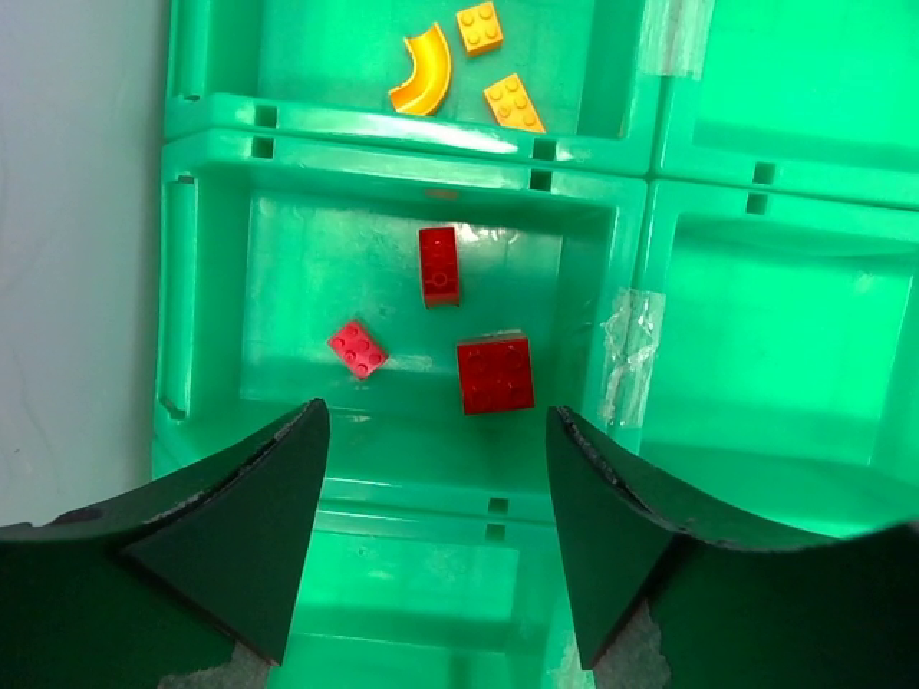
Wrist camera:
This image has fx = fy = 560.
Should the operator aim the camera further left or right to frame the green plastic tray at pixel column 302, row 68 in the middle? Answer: left
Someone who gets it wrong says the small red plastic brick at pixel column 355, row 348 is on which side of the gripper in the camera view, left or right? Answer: right
